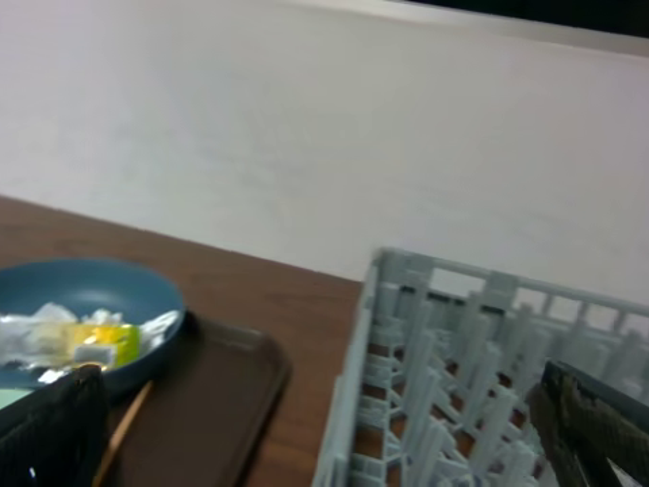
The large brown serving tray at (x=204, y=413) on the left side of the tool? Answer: yes
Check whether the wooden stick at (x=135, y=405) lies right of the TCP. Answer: no
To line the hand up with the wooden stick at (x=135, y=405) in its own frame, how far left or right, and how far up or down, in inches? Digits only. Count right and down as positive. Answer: [-5.7, 7.7]
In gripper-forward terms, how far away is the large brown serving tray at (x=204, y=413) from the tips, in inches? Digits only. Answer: 7.8
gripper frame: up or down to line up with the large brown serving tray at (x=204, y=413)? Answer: down
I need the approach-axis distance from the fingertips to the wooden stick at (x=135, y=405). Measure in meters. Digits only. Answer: 0.193
